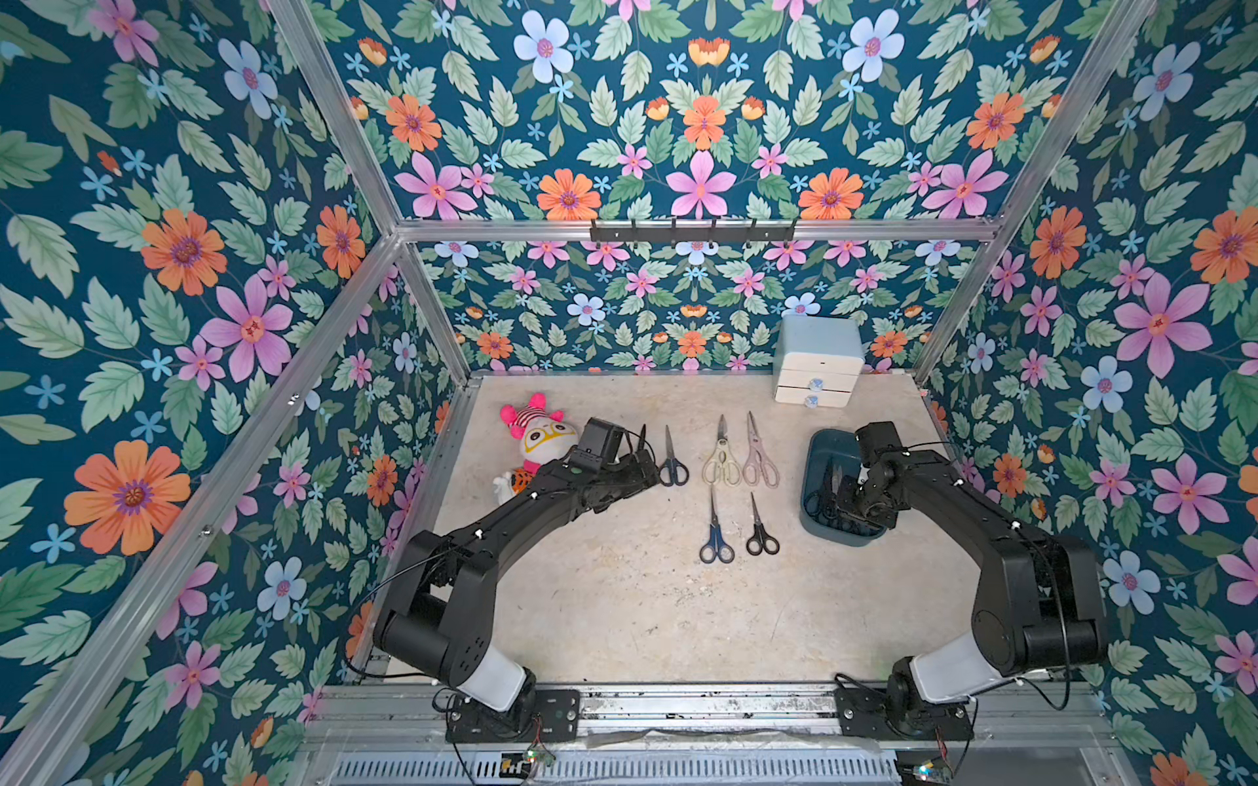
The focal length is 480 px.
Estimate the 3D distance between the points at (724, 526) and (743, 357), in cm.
46.9
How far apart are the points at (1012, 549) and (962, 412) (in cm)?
74.5
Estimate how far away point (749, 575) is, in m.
0.902
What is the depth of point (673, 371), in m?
1.268
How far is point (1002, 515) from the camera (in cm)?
51.5
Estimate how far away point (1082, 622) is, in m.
0.453
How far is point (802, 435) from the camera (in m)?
1.103
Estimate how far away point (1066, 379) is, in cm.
82.8
